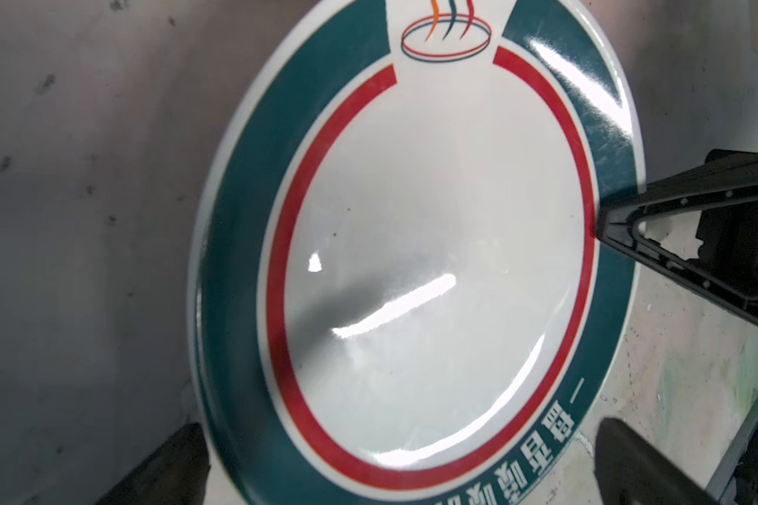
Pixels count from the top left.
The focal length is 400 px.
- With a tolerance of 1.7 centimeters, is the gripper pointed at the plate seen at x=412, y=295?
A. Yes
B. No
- A
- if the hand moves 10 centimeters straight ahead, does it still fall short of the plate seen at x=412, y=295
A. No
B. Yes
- A
